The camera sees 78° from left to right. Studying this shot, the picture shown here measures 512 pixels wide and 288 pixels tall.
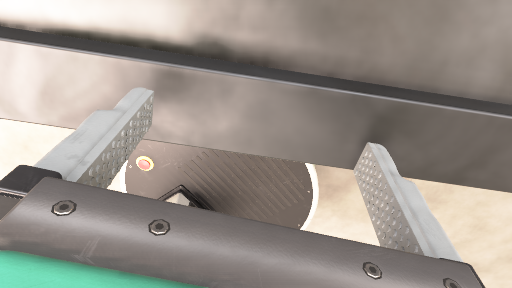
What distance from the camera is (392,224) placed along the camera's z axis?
0.124m

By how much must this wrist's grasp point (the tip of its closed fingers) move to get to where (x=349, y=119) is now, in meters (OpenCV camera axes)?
(0.050, -0.008, 0.009)

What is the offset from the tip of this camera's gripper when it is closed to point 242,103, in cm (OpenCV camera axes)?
(-0.9, -1.6, 0.7)

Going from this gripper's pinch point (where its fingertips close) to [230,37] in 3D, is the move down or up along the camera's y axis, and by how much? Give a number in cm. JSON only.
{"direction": "up", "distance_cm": 5.3}

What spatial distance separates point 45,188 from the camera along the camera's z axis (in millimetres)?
72

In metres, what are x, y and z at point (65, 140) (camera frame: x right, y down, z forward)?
(-0.065, -0.001, 0.107)

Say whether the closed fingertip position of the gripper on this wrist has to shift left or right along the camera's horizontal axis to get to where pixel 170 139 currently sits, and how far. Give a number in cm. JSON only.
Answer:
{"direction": "left", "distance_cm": 5.2}

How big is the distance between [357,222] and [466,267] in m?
1.308

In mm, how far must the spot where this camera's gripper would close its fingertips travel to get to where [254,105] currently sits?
17

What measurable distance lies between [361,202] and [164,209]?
1269 mm

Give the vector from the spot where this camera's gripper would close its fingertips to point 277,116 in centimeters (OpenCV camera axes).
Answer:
(1.0, -1.0, 1.0)

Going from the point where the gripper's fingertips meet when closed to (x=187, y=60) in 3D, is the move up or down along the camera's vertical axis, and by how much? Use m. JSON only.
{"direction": "up", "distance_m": 0.039}

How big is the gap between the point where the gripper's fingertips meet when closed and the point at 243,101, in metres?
0.020

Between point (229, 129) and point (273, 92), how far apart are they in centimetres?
3.4

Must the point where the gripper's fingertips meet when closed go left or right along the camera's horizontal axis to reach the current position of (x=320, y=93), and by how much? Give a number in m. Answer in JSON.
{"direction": "right", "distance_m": 0.032}

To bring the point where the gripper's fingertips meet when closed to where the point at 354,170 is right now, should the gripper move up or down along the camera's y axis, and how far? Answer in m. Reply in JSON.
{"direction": "down", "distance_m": 0.020}

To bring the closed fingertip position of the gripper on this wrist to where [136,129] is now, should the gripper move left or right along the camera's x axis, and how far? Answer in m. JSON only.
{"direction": "left", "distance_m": 0.054}

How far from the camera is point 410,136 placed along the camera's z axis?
177 mm

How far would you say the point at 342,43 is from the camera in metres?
0.172

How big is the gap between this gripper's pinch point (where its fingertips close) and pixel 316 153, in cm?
4.2
